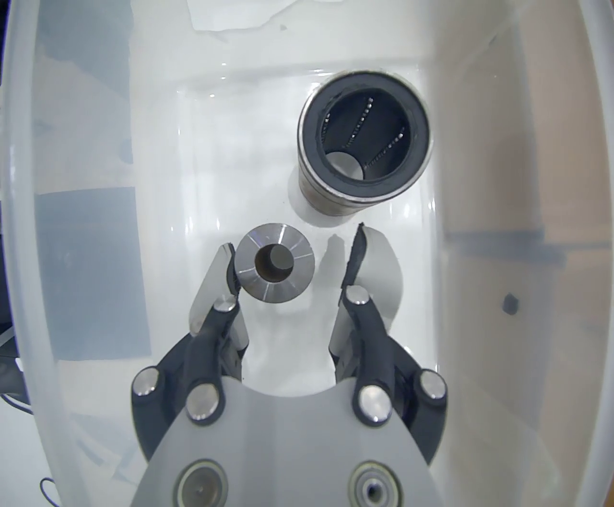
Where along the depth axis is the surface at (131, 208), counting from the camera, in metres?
Close to 0.159 metres.
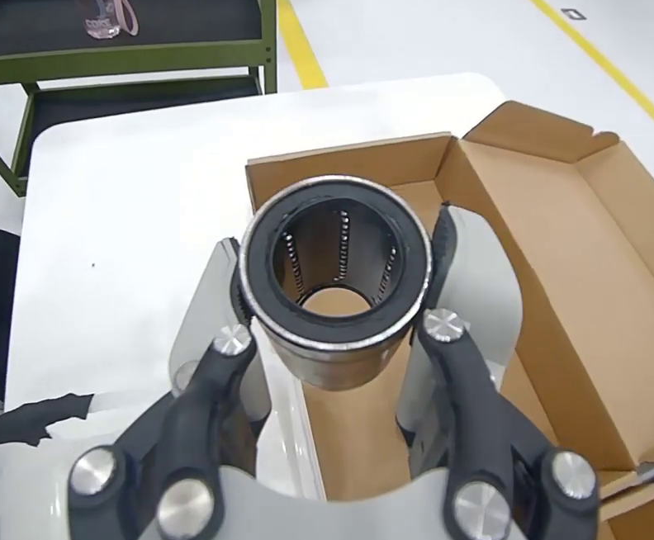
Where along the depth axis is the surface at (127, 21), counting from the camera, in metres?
Close to 0.844 metres.
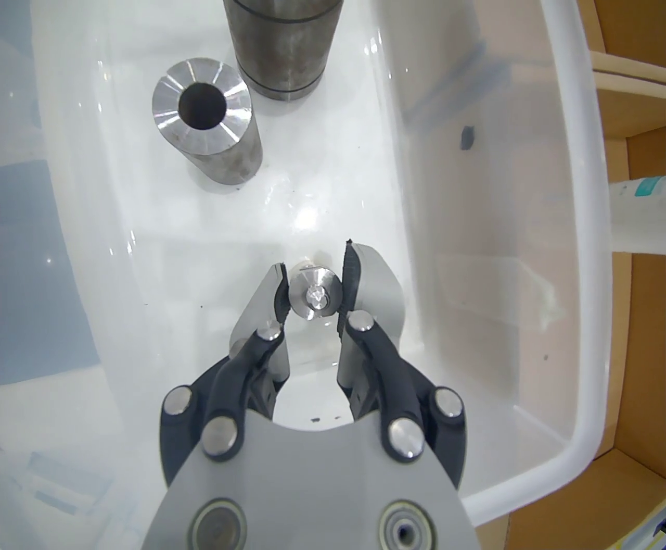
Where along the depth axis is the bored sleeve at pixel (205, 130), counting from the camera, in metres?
Close to 0.094 metres.
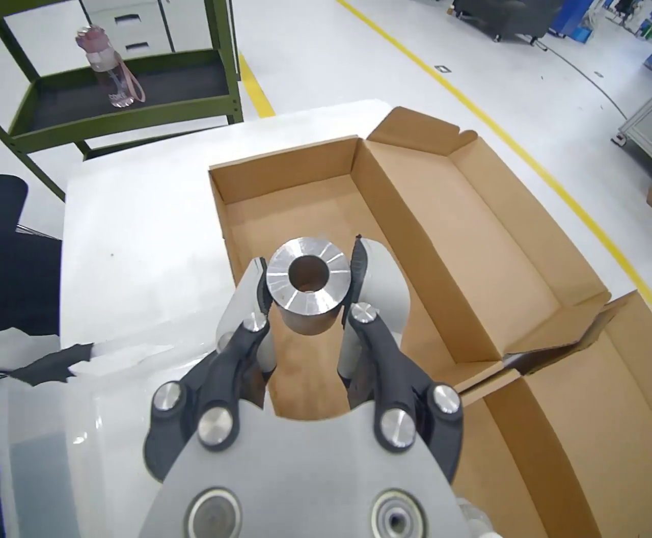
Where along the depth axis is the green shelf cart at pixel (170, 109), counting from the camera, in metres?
Close to 0.674 metres.
